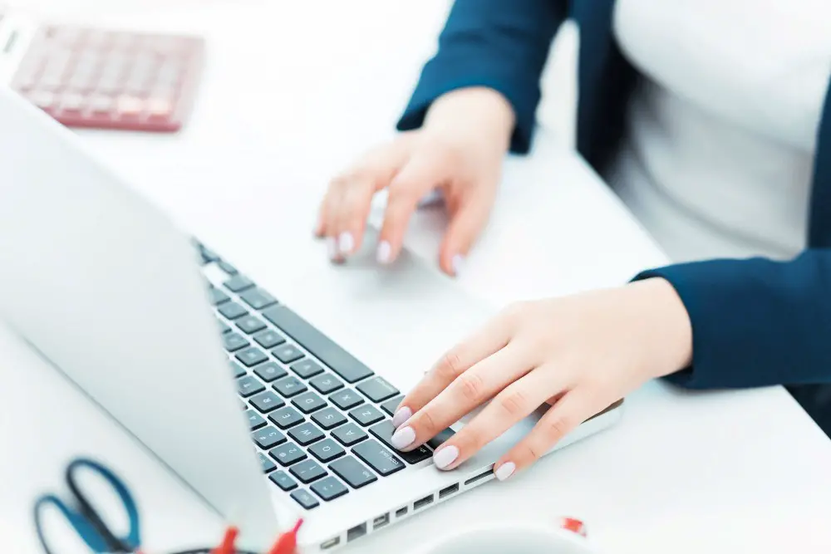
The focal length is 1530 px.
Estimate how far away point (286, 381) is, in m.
0.994
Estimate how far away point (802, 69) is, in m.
1.187
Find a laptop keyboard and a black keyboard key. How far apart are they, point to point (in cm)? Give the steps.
Laptop keyboard: pixel (306, 395), depth ≈ 98.1 cm
Black keyboard key: pixel (317, 344), depth ≈ 103.2 cm
Offset in the image plane ≈ 3.1 cm
Depth offset = 103.2 - 98.1 = 5.1 cm
Distance = sqrt(offset in the image plane^2 + depth offset^2) = sqrt(3.1^2 + 5.1^2) = 6.0 cm
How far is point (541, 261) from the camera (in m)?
1.159
